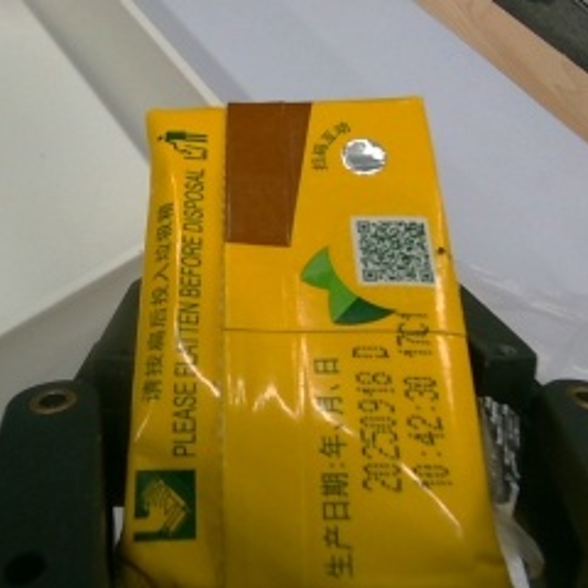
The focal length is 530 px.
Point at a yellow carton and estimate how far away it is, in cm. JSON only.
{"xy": [307, 471], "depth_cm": 6.7}
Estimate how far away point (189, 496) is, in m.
0.067
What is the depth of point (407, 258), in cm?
7.8
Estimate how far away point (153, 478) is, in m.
0.069
